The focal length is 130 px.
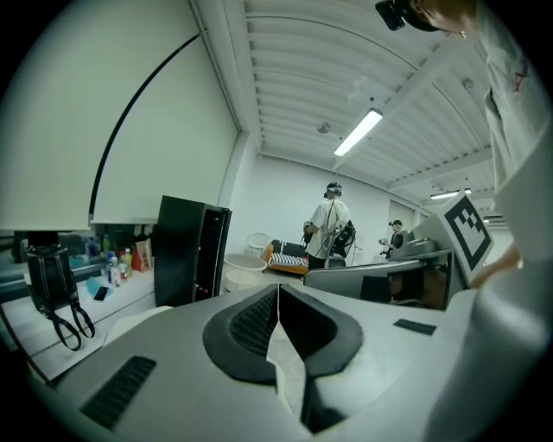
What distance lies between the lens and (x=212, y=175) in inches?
69.02

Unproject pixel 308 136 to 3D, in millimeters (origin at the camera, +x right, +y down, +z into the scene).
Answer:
(642, -1750, 2415)

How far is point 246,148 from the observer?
7.438 feet

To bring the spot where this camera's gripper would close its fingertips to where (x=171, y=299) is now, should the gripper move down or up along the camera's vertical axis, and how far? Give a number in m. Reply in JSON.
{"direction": "down", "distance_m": 0.518}

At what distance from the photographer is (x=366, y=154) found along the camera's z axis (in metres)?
2.345

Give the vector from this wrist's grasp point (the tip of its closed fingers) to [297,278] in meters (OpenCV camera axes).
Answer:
(0.391, 1.138, 2.407)

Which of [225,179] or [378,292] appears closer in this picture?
[378,292]

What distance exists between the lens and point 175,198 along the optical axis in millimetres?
722

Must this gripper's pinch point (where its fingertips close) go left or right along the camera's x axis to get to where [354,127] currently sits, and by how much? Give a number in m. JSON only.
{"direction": "right", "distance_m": 1.061}

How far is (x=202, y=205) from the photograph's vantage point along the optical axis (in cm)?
73.9

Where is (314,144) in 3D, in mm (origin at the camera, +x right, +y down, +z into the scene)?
(825, -1703, 2627)

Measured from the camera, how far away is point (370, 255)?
10.305 feet

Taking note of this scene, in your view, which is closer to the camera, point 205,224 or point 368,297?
point 368,297

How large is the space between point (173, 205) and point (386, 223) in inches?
183.10

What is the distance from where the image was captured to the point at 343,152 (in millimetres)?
2058

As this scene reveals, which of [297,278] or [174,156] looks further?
[297,278]

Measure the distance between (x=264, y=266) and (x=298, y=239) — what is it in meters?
1.654

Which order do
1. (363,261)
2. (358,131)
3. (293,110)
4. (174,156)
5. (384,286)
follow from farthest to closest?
(363,261), (293,110), (358,131), (174,156), (384,286)

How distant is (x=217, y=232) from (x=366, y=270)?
3.808ft

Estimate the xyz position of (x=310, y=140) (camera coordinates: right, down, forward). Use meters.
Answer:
(0.704, -1.740, 2.525)

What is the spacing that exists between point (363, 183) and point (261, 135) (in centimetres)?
300.9

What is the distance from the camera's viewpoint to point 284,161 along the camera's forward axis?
10.602ft

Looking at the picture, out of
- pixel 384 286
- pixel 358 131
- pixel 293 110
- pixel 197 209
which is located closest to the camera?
pixel 384 286

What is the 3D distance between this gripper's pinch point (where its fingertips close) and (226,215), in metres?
1.098

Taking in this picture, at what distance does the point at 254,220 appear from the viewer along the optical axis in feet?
10.245

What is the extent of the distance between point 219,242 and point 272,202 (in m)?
2.209

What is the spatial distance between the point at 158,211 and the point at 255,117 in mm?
2229
